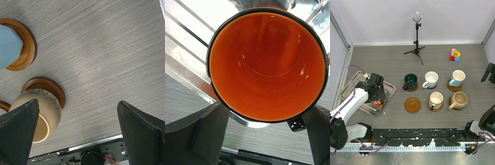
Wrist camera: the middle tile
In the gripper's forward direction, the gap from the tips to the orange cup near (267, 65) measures 5 centimetres.
